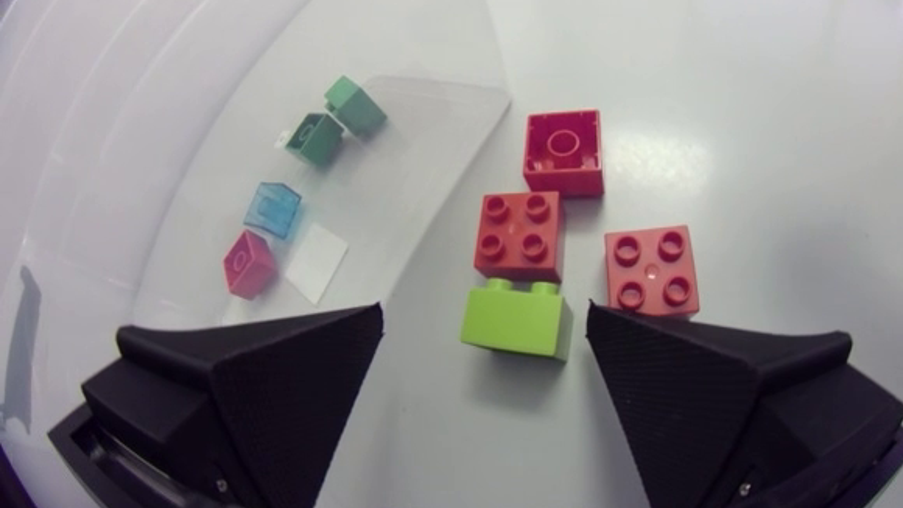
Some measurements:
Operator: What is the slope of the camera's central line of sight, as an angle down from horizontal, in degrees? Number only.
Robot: 58
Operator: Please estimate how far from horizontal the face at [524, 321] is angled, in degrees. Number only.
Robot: 2
